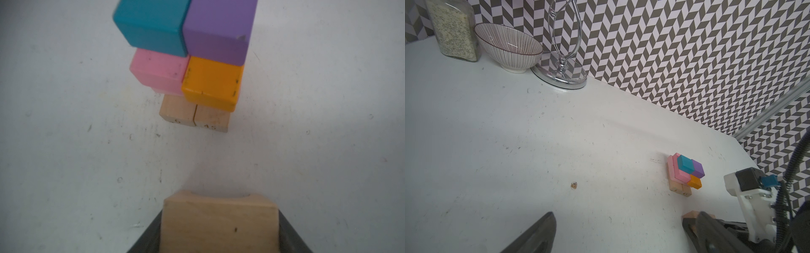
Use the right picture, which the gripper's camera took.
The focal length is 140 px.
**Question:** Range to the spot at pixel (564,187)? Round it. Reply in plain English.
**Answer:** Depth: 9 inches.

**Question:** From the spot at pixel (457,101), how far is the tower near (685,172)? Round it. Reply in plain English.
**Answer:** The distance is about 17 inches.

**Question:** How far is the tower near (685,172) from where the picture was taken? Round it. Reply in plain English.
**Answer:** It's 12 inches away.

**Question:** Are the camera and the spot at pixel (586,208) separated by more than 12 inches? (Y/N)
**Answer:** N

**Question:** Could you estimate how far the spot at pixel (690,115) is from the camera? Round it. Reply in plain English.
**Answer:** Maybe 26 inches.

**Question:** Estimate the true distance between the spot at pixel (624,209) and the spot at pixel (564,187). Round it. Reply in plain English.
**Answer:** Looks like 4 inches.

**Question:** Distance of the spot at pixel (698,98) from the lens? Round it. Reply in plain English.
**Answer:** Approximately 24 inches.

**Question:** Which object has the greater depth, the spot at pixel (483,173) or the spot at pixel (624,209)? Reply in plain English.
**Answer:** I'd go with the spot at pixel (624,209).

